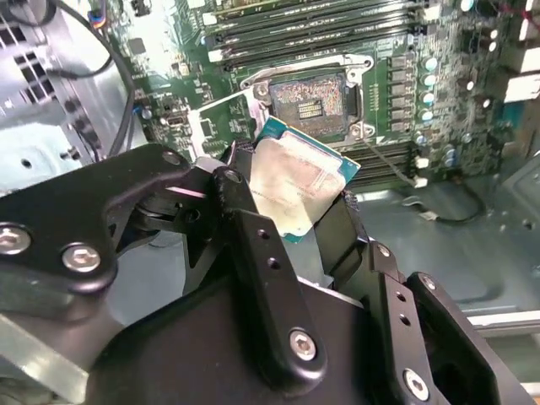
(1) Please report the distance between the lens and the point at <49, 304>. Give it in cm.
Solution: roughly 5.5 cm
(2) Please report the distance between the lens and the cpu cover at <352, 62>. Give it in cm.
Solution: roughly 25.0 cm
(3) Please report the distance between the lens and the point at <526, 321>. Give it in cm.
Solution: roughly 19.0 cm
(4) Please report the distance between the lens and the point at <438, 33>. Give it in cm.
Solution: roughly 23.9 cm
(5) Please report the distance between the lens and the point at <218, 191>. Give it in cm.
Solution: roughly 10.2 cm
